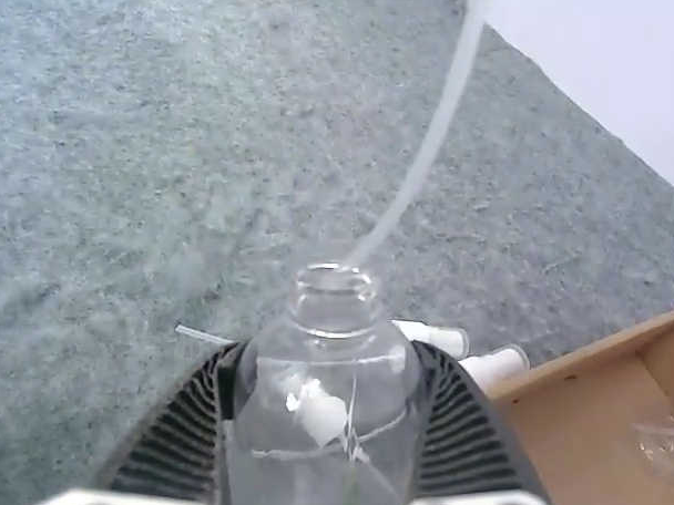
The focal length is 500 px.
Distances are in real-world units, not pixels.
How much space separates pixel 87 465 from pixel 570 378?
249 millimetres

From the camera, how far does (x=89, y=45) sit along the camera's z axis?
1.169 feet

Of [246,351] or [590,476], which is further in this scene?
[590,476]

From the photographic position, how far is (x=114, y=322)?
9.70 inches

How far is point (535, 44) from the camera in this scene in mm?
477

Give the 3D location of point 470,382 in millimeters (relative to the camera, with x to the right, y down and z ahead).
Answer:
(29, 28, 106)

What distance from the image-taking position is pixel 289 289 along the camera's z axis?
0.907 ft

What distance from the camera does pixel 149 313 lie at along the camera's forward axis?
0.253 metres

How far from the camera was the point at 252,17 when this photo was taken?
42.0cm

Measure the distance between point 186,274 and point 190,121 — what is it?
119 mm

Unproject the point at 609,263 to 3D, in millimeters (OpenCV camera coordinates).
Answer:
(193, 7, 351)

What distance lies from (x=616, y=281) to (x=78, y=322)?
1.091ft

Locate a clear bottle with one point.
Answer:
(322, 433)

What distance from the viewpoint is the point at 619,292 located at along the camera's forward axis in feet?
1.102

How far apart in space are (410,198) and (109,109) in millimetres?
203

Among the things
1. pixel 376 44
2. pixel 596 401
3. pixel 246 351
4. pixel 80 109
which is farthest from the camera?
pixel 376 44

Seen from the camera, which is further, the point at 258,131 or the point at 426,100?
the point at 426,100

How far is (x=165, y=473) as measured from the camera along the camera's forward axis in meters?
0.081
